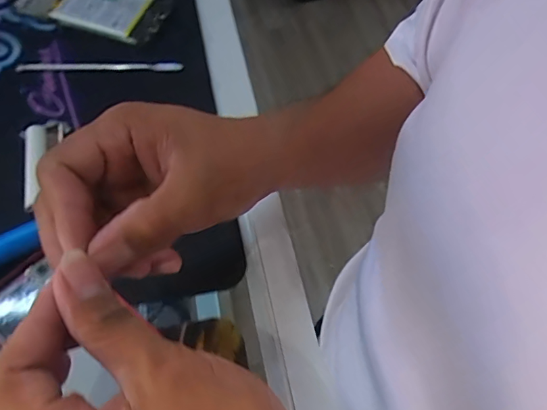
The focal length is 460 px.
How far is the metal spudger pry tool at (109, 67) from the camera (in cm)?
41.8
